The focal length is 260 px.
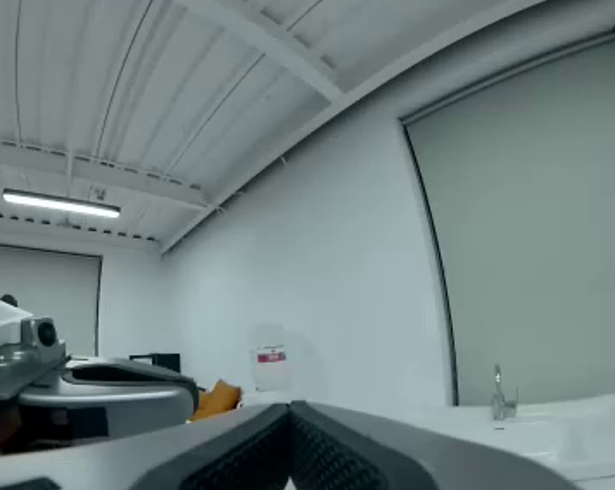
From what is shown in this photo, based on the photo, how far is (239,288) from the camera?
246.7cm

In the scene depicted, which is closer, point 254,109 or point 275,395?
point 275,395

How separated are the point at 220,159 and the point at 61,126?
58.42 inches

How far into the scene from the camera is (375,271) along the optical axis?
1.501 m

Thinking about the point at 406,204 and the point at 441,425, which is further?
the point at 406,204

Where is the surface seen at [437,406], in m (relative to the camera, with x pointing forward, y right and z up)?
(1.076, 0.656, -0.770)

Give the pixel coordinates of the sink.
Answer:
(569,433)

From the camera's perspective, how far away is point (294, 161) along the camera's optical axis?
7.315 feet

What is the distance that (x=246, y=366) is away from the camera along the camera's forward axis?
2.181m

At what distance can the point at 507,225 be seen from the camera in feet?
3.920

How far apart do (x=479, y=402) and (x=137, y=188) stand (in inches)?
127.92

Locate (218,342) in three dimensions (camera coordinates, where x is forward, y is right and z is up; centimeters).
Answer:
(260.4, -96.3, -105.4)

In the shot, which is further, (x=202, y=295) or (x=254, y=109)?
(x=202, y=295)

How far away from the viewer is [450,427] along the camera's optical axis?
36.67 inches

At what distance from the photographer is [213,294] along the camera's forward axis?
2852 mm

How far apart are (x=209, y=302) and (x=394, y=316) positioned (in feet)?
7.344

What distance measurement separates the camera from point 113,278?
3.577 metres

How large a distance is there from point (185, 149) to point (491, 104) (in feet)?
7.773
